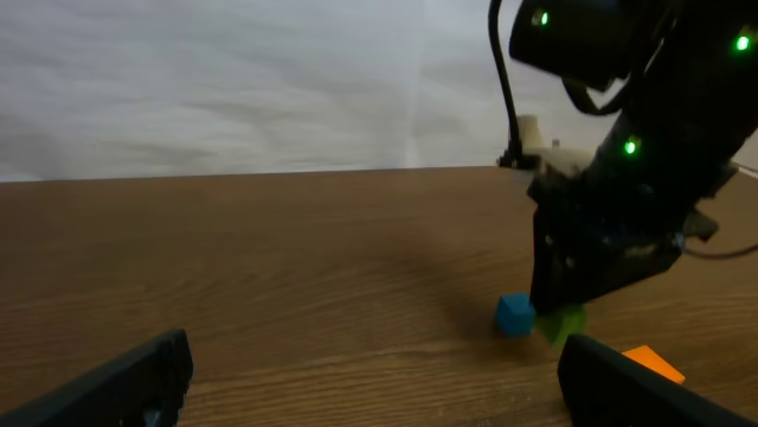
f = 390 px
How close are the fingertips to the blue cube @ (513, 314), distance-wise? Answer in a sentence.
The distance separating the blue cube @ (513, 314) from the fingertips is 0.279 m.
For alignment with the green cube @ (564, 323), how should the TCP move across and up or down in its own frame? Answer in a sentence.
The alignment correction needed for the green cube @ (564, 323) in the gripper frame is 0.134 m right and 0.125 m down.
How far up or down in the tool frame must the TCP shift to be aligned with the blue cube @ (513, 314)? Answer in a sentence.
In the gripper's own frame, the vertical correction needed to align with the blue cube @ (513, 314) is 0.157 m down.
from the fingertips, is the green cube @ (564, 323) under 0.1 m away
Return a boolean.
false
